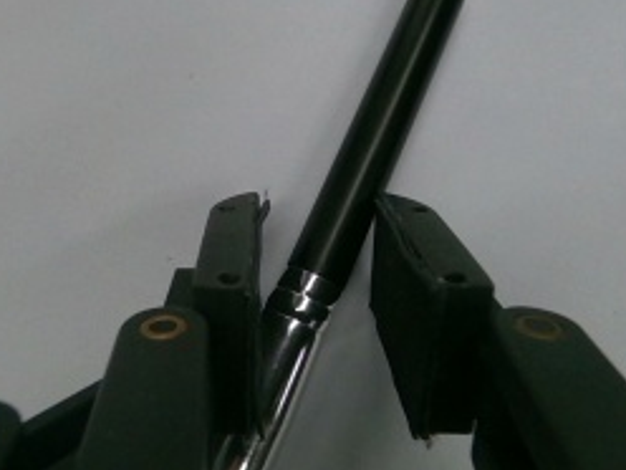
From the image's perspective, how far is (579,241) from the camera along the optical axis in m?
0.12

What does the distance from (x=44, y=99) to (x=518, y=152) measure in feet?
0.34

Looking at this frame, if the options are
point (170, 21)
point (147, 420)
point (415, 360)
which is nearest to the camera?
point (147, 420)

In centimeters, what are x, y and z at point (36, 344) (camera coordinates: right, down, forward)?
(-5.5, 2.2, 10.4)

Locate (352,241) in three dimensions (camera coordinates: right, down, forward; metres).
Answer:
(0.006, 0.001, 0.096)

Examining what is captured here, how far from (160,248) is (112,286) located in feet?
0.04

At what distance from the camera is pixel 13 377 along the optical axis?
4.03 inches

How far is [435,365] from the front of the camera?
0.242 ft

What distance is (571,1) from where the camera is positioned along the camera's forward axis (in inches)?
5.20

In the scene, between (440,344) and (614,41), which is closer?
(440,344)

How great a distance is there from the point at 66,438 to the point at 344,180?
5.9cm

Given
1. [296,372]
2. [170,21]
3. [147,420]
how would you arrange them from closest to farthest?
[147,420]
[296,372]
[170,21]

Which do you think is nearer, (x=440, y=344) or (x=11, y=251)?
(x=440, y=344)

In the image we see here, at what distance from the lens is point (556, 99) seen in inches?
4.96

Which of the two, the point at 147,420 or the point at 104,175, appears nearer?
the point at 147,420

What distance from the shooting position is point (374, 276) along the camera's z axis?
0.309 ft

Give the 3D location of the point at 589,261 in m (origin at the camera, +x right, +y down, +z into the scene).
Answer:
(0.056, 0.005, 0.119)

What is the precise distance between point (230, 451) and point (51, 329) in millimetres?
46

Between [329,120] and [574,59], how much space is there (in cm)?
5.8

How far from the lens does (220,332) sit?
71mm

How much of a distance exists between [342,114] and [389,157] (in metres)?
0.03

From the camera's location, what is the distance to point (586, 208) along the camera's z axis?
12.1 cm

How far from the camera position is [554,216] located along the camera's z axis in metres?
0.12
